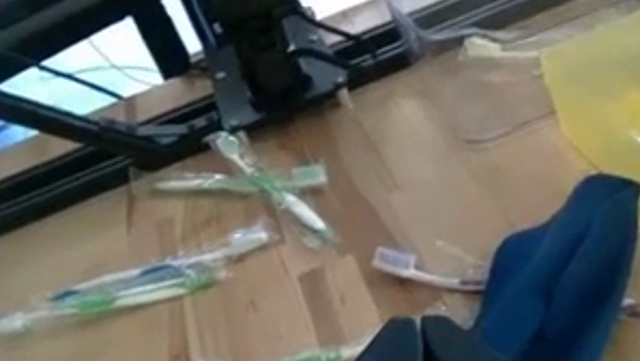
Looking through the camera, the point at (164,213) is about 62.6 centimeters away.
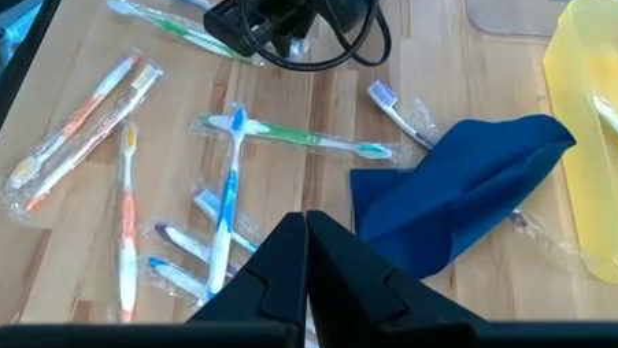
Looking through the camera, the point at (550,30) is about 48.8 centimeters away.
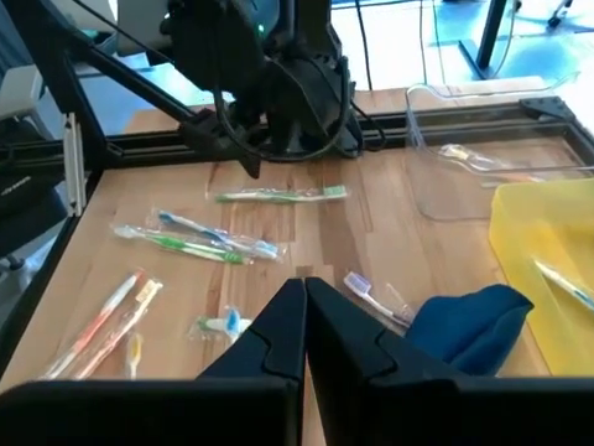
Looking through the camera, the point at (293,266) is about 48.3 centimeters away.
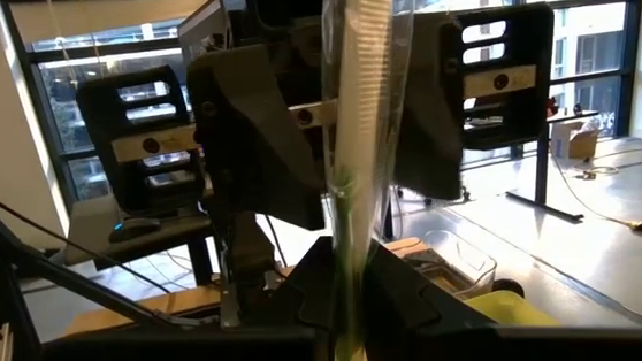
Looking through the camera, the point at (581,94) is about 453.1 centimeters away.
